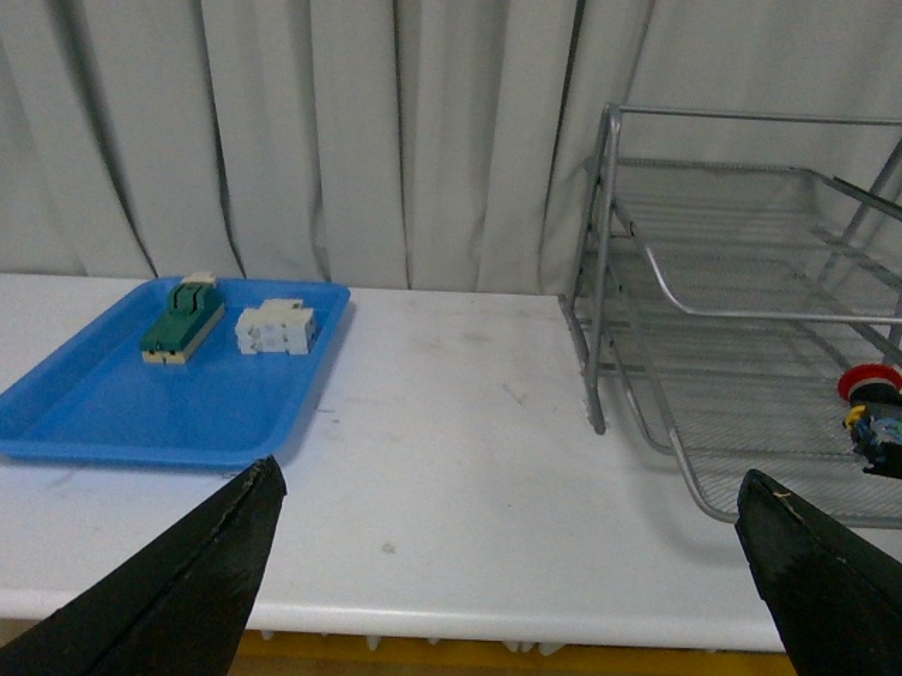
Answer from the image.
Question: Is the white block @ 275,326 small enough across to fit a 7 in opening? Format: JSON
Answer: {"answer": true}

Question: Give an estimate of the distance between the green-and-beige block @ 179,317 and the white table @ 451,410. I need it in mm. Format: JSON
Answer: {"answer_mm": 325}

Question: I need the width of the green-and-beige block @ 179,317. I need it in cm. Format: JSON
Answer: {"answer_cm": 5.8}

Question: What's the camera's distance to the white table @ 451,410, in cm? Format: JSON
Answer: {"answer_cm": 54.0}

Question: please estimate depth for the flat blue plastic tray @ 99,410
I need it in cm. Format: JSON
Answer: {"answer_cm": 52.6}

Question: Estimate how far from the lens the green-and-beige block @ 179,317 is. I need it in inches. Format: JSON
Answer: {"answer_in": 24.4}

